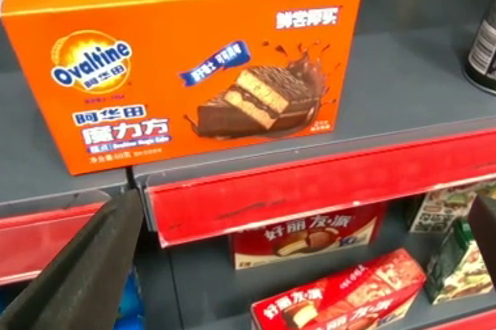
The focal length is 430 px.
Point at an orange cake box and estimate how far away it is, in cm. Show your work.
Pixel: (177, 70)
Edge pixels: (26, 79), (343, 79)
Apparent span = 343 − 26 = 317 px
Actual span ≈ 18.0 cm
Distance from the camera = focal length × actual span ÷ apparent span = 430 × 18.0 ÷ 317 = 24.4 cm
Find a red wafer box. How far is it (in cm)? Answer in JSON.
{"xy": [313, 317], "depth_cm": 55.7}
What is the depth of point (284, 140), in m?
0.298
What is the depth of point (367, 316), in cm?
60.5
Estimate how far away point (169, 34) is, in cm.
22.3
